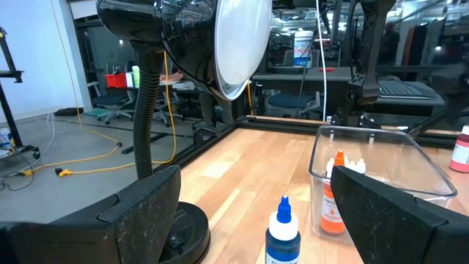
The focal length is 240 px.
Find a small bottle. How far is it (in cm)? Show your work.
Position in the image: (282, 234)
Edges: (267, 229), (297, 229)
Size in pixels = 297 - 267 = 30 px
Physical size ≈ 2.8 cm
Distance from the camera = focal length * physical size / size in pixels = 240 * 2.8 / 30 = 22.4 cm
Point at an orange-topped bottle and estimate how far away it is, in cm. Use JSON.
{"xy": [333, 226], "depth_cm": 31.1}
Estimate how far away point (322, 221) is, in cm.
31.6
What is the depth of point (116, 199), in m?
0.07
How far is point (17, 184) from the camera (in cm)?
155.6
